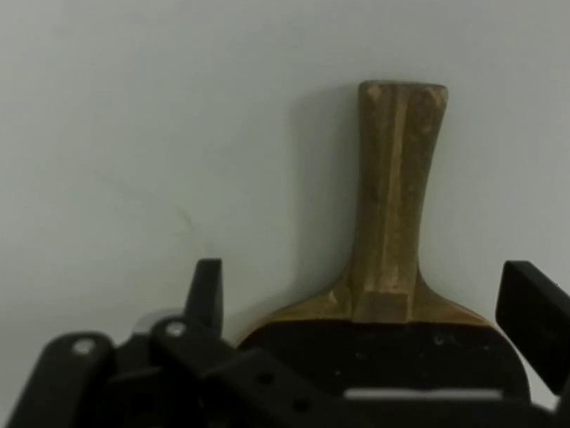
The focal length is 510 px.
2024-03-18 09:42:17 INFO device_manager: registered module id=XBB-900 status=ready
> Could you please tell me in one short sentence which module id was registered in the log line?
The registered module id is XBB-900.
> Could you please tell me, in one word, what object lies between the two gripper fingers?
Paddle
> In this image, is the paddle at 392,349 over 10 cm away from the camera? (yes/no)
Yes.
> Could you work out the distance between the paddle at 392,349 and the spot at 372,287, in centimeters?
Around 2.8 cm.
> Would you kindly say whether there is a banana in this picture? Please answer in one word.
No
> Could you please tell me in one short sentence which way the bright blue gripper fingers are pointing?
The gripper fingers are actually black, not bright blue, and they point upwards in the picture.
